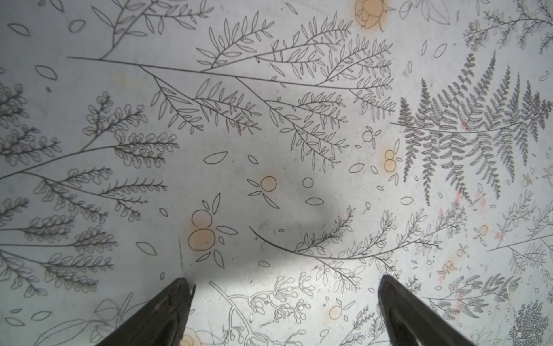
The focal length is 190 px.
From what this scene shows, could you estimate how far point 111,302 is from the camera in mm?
87

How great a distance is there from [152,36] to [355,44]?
3.84 inches

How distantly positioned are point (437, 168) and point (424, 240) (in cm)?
4.7

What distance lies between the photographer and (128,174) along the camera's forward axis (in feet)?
0.274

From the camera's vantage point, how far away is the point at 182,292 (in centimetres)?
9.0

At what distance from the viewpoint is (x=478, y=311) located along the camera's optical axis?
0.524 feet

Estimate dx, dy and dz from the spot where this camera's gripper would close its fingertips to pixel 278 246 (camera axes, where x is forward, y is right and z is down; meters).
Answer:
(0.011, 0.000, -0.013)

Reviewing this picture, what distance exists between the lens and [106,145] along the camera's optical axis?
0.264 feet

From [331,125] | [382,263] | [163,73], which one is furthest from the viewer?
[382,263]

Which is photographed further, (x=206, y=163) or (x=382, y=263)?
(x=382, y=263)

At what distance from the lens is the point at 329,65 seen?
10.2cm

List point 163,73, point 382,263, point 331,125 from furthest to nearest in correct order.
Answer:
point 382,263 > point 331,125 > point 163,73

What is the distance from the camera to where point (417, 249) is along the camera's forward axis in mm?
133

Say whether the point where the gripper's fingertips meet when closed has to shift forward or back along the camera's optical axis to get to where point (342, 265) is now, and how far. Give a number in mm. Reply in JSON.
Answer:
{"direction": "forward", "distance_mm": 23}

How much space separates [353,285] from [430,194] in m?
0.077

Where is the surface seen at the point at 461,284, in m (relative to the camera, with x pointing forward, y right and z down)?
(0.150, 0.141, 0.080)

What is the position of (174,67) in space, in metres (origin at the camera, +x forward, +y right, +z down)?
(0.084, -0.045, -0.043)

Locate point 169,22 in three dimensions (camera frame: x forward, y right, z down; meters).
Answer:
(0.081, -0.046, -0.059)

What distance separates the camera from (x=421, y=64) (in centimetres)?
11.7

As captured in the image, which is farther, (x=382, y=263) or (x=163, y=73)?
(x=382, y=263)

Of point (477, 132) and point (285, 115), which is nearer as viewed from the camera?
point (285, 115)

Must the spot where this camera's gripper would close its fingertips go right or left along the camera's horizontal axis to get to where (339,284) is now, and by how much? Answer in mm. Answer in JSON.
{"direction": "right", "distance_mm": 37}

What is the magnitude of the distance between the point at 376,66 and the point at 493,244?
0.167 meters

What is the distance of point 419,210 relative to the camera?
130 millimetres

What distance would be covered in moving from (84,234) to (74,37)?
7.3cm

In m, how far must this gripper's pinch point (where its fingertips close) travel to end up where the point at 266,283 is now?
0.015

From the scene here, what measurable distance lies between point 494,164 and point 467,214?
42mm
